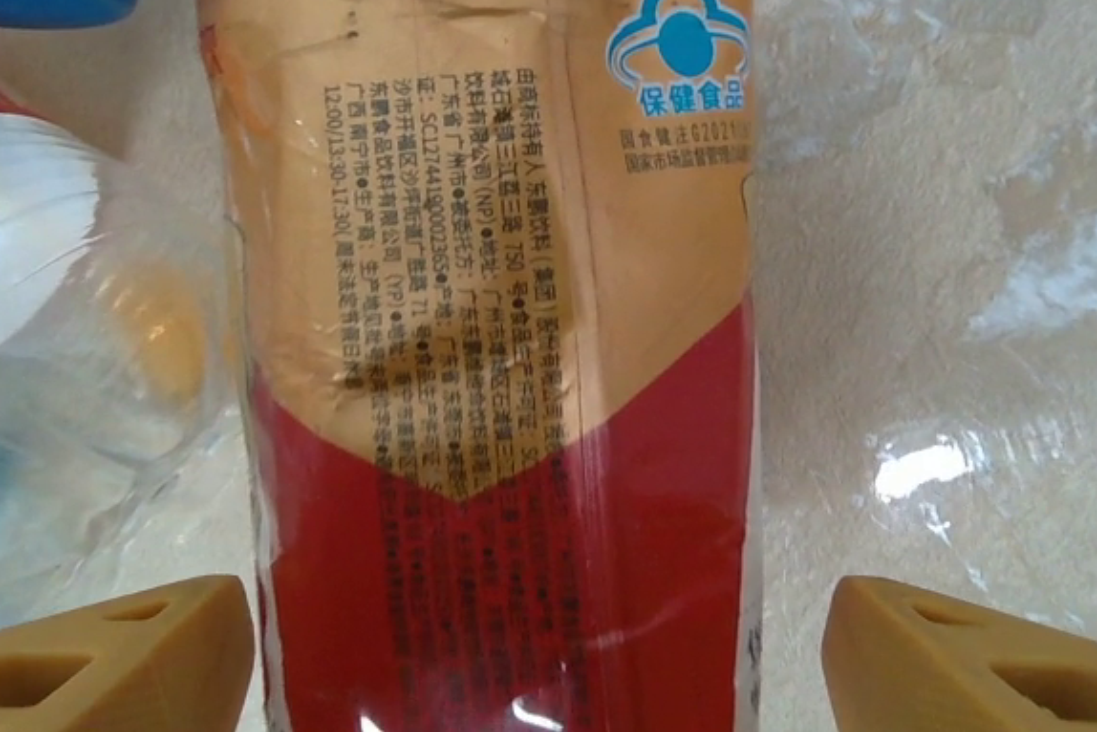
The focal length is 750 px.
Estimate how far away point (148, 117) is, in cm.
12.5
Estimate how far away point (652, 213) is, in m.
0.065
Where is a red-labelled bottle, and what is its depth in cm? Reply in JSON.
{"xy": [499, 366], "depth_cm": 6.4}
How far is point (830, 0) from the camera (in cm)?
10.4
